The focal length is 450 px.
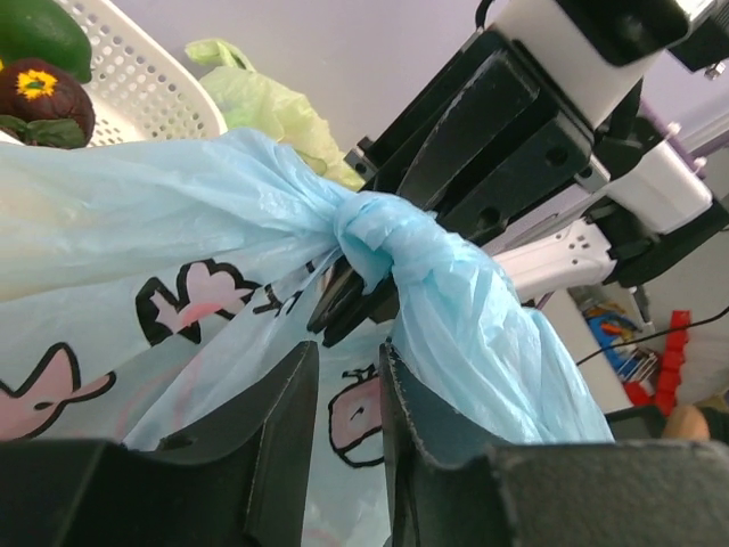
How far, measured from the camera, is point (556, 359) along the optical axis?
0.13 m

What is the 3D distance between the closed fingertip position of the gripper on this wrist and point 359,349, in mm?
24

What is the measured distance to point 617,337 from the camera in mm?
2447

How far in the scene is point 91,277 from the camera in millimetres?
152

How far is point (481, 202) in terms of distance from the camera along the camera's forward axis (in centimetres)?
17.2

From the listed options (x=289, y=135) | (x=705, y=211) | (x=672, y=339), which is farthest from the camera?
(x=672, y=339)

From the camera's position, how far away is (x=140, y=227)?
0.500 feet

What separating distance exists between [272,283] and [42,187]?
0.269ft

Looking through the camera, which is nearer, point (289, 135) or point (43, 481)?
point (43, 481)

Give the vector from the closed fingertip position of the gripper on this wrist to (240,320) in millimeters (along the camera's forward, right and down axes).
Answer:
(9, -38, -9)

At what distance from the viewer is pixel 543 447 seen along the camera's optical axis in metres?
0.03

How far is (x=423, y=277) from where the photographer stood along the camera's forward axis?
0.14 m

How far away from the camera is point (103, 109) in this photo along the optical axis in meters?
0.44

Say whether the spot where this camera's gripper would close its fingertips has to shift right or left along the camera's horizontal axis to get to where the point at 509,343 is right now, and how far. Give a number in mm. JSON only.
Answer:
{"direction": "right", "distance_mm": 48}

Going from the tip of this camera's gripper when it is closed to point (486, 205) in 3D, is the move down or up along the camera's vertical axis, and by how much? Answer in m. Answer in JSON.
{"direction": "up", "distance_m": 0.052}

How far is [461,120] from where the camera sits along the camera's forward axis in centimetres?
16.2

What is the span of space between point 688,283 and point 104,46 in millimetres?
2924

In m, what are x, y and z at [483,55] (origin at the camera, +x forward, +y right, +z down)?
(0.163, 0.041, -0.082)

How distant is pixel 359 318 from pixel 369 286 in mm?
14

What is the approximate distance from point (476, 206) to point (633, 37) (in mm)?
74

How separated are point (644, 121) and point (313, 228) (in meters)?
0.26

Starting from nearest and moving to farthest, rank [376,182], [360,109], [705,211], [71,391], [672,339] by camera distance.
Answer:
[71,391] < [376,182] < [705,211] < [360,109] < [672,339]

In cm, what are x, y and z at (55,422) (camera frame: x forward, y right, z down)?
(15.5, -11.2, 5.1)

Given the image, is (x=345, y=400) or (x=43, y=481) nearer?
(x=43, y=481)

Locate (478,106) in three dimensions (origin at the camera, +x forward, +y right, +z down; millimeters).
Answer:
(159, 39, -61)

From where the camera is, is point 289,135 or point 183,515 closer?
point 183,515

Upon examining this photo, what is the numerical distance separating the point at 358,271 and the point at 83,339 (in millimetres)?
98
